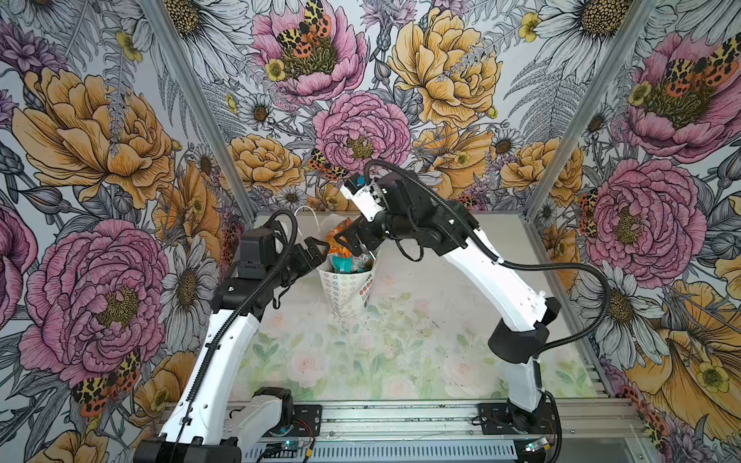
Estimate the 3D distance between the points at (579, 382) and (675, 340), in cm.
25.3
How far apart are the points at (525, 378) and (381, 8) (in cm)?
92.3
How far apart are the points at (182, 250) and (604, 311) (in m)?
1.016
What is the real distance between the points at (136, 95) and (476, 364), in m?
1.108
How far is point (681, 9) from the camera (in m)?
0.651
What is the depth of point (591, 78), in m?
0.871
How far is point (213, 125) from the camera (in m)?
0.953
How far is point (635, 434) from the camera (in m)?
0.737
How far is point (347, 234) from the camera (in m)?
0.565
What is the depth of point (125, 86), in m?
0.654
